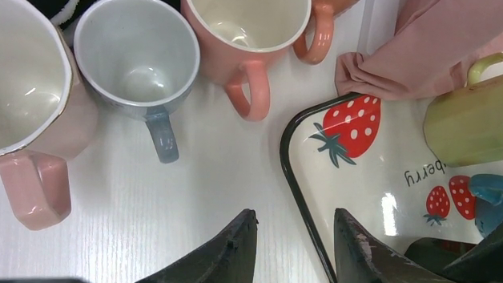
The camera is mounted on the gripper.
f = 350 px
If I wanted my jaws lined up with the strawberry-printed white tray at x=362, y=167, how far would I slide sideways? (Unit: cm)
right by 6.6 cm
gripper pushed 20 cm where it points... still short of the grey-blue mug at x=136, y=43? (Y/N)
N
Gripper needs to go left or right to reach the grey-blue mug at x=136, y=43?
left
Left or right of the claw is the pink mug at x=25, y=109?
left
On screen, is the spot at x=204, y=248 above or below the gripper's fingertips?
below
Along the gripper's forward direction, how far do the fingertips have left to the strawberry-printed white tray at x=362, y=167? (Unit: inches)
5.6 in
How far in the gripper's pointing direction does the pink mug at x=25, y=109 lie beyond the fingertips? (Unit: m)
0.117 m
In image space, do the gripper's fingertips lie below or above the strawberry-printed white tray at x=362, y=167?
below
